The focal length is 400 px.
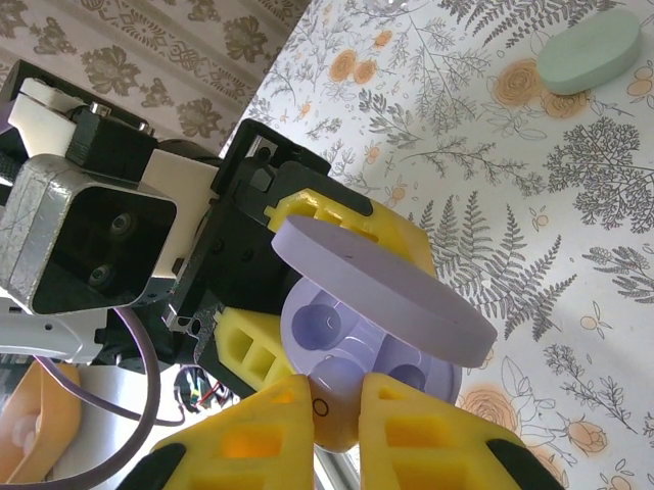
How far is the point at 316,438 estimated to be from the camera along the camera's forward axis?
0.09 meters

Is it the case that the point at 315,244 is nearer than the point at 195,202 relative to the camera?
Yes

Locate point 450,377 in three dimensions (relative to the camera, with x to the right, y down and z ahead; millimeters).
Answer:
(32, 35, 105)

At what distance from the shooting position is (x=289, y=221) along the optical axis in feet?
0.33

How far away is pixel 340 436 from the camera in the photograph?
87 millimetres

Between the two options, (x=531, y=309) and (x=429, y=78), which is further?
(x=429, y=78)

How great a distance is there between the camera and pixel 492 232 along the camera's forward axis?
297 millimetres

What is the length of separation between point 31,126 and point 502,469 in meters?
0.15

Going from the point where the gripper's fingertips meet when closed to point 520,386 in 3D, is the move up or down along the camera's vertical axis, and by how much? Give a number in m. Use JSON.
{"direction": "down", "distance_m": 0.057}

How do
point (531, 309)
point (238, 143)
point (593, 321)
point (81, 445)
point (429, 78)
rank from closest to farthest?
1. point (238, 143)
2. point (593, 321)
3. point (531, 309)
4. point (429, 78)
5. point (81, 445)

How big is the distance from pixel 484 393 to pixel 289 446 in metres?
0.25

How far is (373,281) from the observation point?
81 mm

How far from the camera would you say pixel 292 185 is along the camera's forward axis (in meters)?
0.14

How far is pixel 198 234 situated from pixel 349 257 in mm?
97

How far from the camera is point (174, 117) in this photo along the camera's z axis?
0.62 metres

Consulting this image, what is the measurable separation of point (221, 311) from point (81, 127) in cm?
7.5

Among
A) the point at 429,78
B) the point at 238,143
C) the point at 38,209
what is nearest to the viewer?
the point at 38,209

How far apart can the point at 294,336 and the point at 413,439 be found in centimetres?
6.1

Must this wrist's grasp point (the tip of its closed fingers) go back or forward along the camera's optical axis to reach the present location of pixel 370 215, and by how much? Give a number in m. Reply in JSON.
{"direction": "forward", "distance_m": 0.036}

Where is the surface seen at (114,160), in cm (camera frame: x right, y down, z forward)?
(-6.5, -2.5, 11.9)

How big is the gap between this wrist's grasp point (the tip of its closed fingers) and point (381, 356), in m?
0.02

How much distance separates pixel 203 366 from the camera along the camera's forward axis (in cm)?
15.0

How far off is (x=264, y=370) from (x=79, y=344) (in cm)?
29.6

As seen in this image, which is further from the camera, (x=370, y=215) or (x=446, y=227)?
(x=446, y=227)

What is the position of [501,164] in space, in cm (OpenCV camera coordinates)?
(13.2, -6.1, 30.6)

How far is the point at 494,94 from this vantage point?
0.33m

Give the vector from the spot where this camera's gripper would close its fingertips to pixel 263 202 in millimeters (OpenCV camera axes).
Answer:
(-25, -51, 51)
